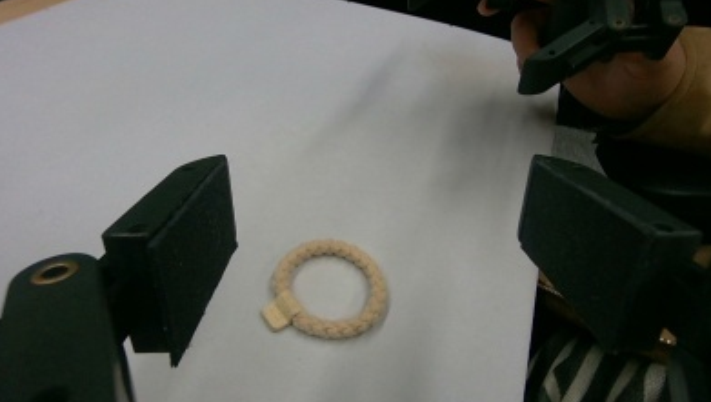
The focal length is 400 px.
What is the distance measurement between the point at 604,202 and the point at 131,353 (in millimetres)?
193

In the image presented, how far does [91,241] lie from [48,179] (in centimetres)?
6.5

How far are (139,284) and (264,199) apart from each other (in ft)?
0.59

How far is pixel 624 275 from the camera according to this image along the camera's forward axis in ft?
0.23

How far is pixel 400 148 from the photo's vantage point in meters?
0.29

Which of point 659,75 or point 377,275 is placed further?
point 659,75

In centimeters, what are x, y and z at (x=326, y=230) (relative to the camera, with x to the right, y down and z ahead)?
(-1.7, 1.7, 23.4)

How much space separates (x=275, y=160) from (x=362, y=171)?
0.199ft

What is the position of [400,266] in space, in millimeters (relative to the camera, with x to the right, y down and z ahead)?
(25, 36, 221)

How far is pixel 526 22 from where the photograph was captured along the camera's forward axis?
0.892 feet

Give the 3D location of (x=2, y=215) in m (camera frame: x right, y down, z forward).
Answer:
(-0.203, 0.008, 0.222)

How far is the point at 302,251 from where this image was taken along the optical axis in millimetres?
216

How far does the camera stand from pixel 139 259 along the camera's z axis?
6.8 centimetres

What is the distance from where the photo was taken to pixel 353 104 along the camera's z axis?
0.33 metres

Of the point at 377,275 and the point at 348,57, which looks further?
the point at 348,57

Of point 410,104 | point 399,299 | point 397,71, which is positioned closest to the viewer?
point 399,299

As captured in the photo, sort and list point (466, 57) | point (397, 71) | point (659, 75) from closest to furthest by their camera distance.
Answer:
point (659, 75) → point (397, 71) → point (466, 57)

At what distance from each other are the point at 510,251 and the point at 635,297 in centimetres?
17.2

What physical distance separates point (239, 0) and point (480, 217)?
0.39 metres

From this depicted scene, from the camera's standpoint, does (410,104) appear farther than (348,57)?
No

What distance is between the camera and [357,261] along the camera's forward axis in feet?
0.71

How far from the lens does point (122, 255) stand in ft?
0.22

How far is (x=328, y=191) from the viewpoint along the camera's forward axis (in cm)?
25.6
